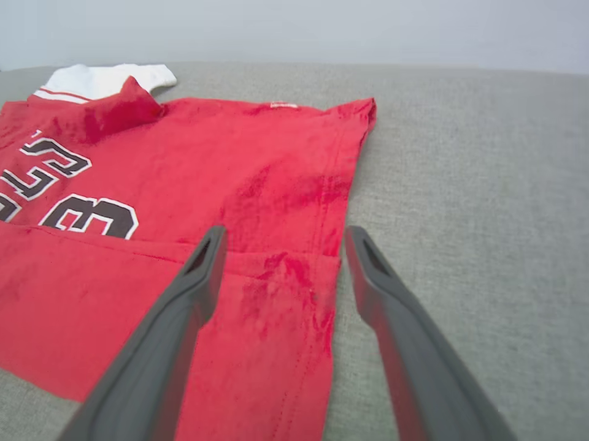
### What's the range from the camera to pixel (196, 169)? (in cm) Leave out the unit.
22.2

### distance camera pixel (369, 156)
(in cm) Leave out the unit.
21.8

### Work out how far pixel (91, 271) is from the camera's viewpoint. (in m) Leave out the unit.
0.177

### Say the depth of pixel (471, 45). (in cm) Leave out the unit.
40.8

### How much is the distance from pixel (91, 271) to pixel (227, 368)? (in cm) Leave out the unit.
10.6

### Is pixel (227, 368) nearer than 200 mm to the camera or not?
Yep.

